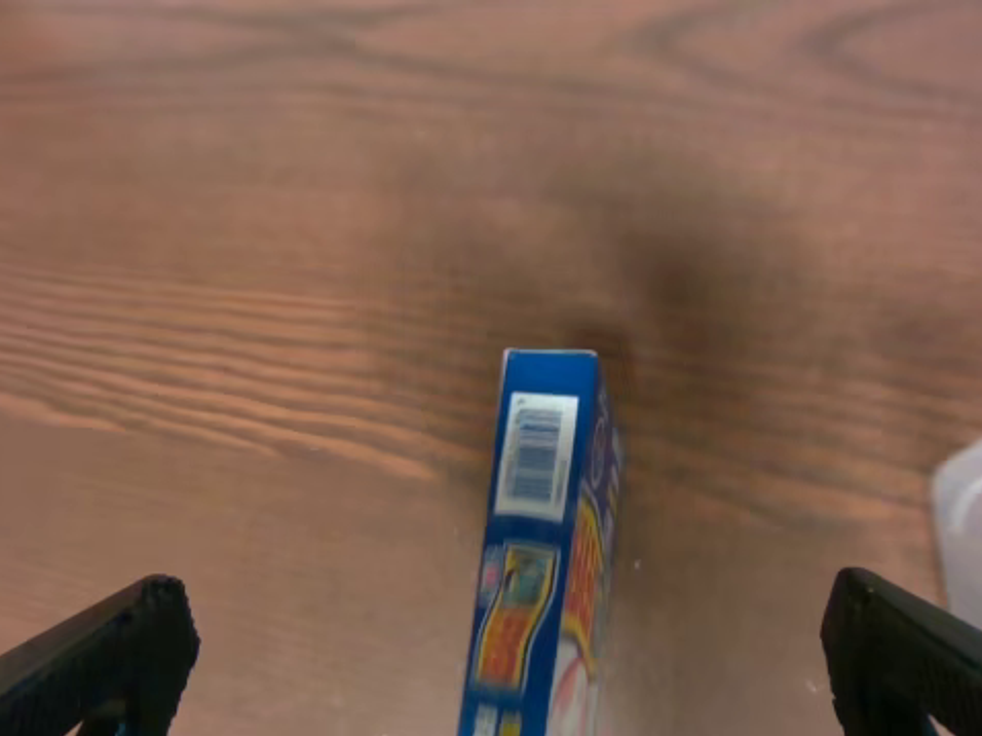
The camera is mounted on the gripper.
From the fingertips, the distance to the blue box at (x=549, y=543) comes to 75 mm.
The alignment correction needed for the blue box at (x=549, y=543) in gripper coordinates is 16 mm right and 41 mm down.
